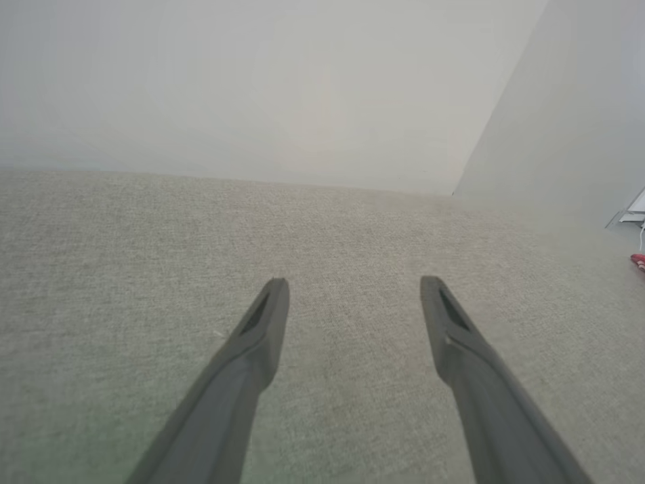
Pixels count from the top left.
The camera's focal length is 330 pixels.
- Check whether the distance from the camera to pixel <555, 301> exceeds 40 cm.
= no
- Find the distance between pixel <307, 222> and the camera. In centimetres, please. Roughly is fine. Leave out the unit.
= 25
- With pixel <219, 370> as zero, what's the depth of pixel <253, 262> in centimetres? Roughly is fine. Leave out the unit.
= 13
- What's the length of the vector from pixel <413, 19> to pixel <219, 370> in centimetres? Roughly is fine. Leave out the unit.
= 53
